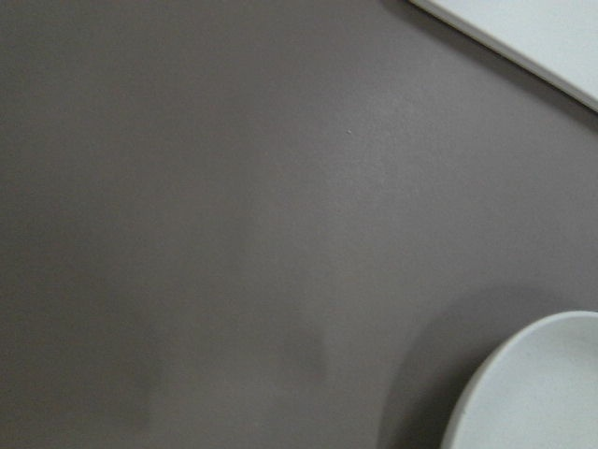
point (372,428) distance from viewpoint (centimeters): 19.8
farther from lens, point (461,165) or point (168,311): point (461,165)
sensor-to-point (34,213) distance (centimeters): 17.1
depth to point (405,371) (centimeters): 21.1
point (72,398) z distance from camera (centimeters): 16.2
